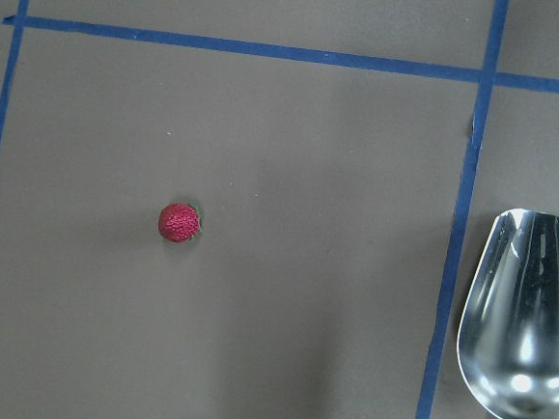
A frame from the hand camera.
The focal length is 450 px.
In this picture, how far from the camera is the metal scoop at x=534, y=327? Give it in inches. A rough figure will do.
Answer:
12 in
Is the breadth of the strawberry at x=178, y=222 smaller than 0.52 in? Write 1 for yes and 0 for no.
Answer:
0
